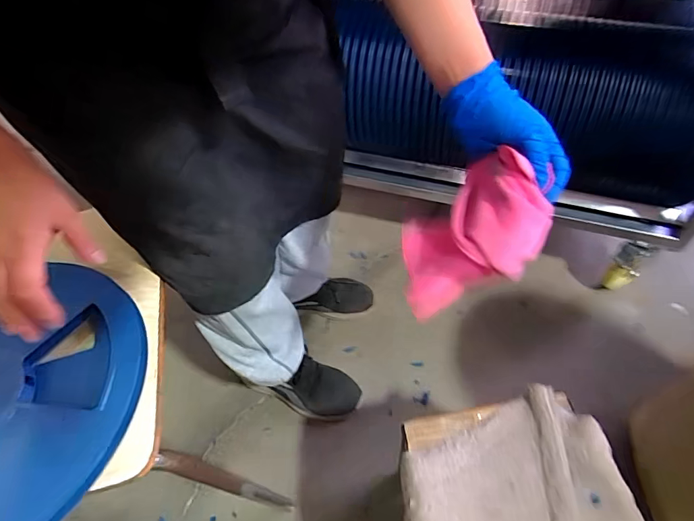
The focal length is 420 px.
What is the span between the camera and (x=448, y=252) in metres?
0.47

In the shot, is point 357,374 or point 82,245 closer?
point 82,245

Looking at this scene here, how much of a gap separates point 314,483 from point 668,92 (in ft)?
3.23

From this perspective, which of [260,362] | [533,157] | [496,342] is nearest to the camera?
[533,157]

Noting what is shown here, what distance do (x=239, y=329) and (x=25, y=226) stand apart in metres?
0.33

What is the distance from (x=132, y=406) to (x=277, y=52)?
422mm

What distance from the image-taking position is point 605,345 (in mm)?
861

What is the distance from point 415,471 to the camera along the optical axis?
50.2 centimetres

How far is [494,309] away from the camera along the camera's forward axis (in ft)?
3.42

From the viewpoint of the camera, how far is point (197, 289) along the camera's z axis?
56.8cm

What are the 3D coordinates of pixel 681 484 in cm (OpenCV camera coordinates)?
(73.3, 49.1, 86.6)

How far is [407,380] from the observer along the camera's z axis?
2.903ft

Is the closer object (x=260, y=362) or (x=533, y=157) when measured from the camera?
(x=533, y=157)

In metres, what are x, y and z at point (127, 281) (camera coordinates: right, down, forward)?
(-0.269, 0.026, 0.543)

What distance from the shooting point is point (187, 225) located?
51.1 cm

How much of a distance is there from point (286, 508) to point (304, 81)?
0.69 m

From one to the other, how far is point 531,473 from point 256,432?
0.54m

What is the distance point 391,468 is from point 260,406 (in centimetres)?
29.1

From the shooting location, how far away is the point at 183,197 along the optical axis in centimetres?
50.0

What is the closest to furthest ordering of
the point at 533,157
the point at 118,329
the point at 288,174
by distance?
the point at 533,157 < the point at 118,329 < the point at 288,174

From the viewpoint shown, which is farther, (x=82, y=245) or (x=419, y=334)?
(x=419, y=334)

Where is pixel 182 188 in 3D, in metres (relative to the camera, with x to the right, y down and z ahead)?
(-0.186, -0.082, 0.497)

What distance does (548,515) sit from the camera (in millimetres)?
458
